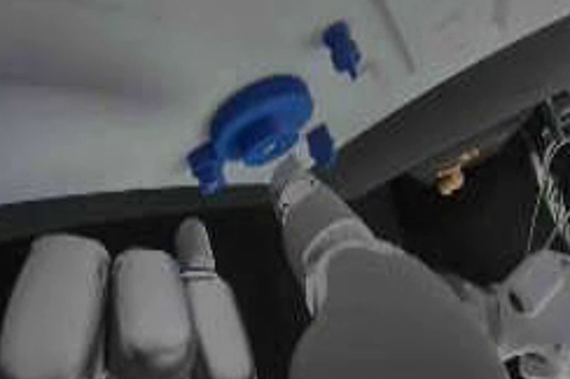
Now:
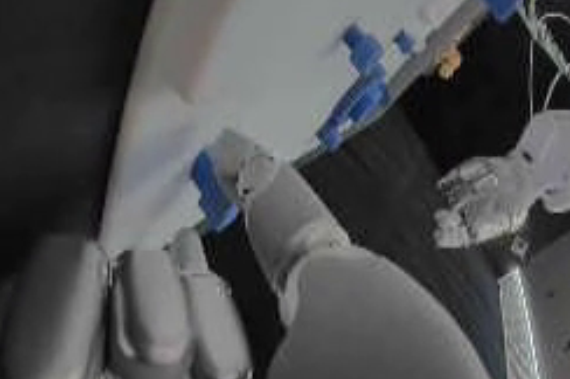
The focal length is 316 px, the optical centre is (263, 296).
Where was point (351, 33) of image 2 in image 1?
moved
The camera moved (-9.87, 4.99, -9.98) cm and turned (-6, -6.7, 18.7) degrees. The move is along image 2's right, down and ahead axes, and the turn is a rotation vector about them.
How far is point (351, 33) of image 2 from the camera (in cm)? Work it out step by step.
Match in image 1: it moved, so can't triangulate
Depth ≈ 10.5 cm
